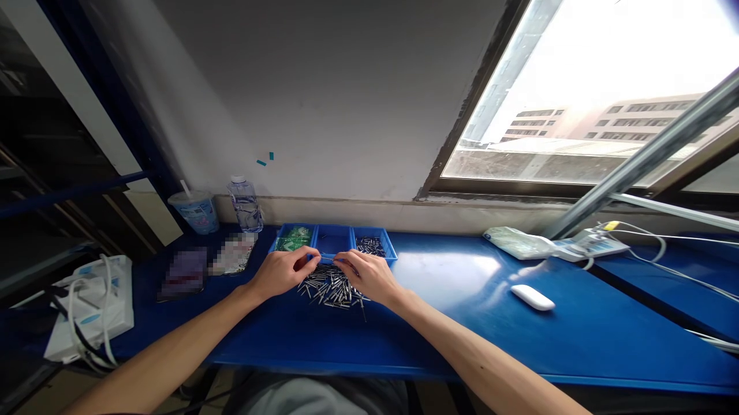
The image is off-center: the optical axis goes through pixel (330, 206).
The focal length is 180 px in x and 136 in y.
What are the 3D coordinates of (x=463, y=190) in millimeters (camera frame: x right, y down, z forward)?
(421, -67, 574)

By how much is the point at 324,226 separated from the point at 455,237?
43.5cm

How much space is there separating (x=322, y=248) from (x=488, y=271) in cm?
41.1

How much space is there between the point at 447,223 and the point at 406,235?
0.15 metres

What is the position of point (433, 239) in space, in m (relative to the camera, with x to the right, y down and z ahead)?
(0.328, 0.137, 0.576)

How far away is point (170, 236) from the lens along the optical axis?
0.54 meters

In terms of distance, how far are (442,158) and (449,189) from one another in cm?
16.1

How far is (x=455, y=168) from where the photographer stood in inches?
20.33

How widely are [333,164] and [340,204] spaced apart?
15.3 cm

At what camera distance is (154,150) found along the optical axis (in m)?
0.43

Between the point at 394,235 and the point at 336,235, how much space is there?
202mm

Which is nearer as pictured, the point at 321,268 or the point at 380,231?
the point at 321,268

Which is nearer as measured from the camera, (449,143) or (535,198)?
(449,143)

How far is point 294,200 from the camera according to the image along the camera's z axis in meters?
0.54

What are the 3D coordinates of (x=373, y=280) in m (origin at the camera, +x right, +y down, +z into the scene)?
(0.072, 0.162, 0.300)

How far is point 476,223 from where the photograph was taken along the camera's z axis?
601 millimetres

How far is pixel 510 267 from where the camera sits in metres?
0.46

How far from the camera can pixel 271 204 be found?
54.8cm

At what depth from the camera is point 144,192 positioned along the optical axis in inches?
20.93

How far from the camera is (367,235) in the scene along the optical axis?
525mm
